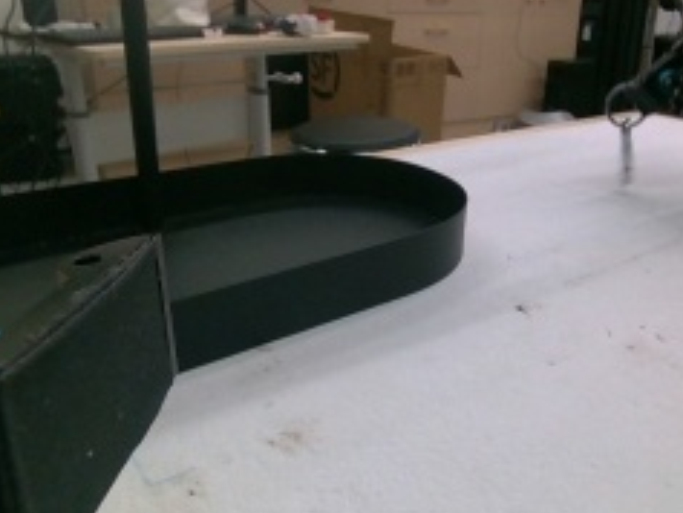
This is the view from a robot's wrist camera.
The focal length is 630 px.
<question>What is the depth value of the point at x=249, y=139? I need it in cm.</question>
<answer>About 212.8 cm.</answer>
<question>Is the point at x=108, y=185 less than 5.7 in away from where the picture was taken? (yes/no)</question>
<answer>No.</answer>
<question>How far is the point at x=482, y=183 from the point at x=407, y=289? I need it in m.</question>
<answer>About 0.193 m.</answer>
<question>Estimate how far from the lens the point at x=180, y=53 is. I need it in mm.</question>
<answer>About 1436 mm.</answer>
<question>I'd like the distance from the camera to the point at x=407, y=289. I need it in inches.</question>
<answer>About 11.7 in.</answer>
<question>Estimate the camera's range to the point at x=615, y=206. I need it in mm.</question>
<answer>About 413 mm.</answer>
